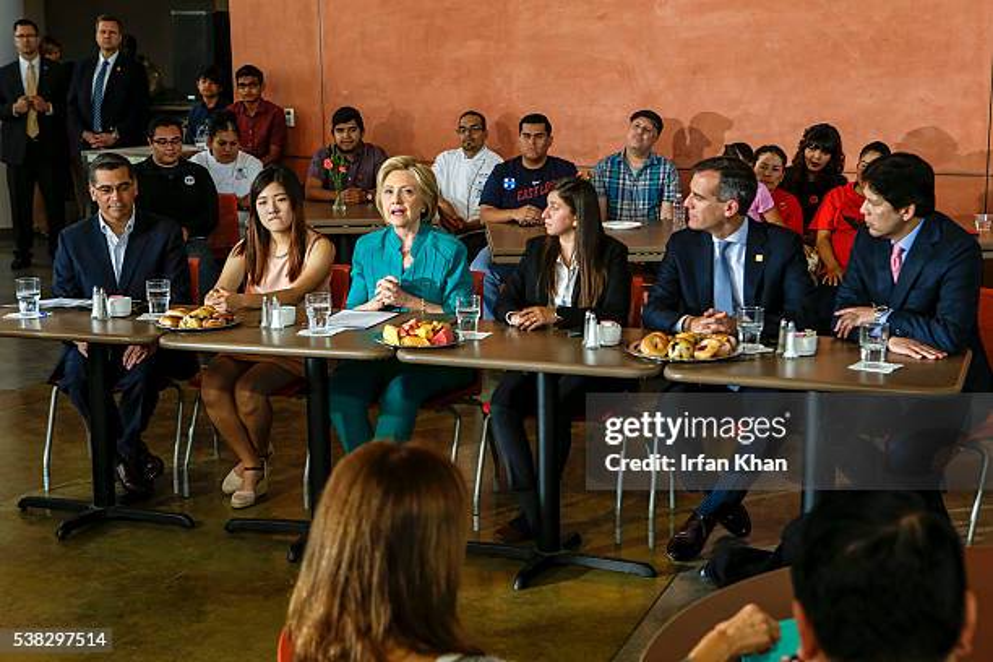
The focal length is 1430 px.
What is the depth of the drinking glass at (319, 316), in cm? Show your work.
Opposite edges: (318, 291), (318, 335)
True span ≈ 15.7 cm
Span in the image = 335 − 291 = 44 px
Depth = focal length × true span ÷ span in the image = 1430 × 15.7 ÷ 44 = 510.2 cm
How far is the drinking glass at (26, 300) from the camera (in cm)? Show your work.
Opposite edges: (28, 276), (28, 318)
True span ≈ 15.6 cm
Span in the image = 318 − 276 = 42 px
Depth = focal length × true span ÷ span in the image = 1430 × 15.6 ÷ 42 = 531.1 cm
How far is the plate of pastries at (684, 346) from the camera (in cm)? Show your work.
Opposite edges: (629, 346), (741, 349)
True span ≈ 35.4 cm
Span in the image = √((741 − 629)² + (349 − 346)²) = 112 px
Depth = focal length × true span ÷ span in the image = 1430 × 35.4 ÷ 112 = 452.0 cm
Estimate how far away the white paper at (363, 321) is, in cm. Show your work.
Opposite edges: (330, 316), (395, 316)
True span ≈ 24.0 cm
Span in the image = 395 − 330 = 65 px
Depth = focal length × true span ÷ span in the image = 1430 × 24.0 ÷ 65 = 528.0 cm
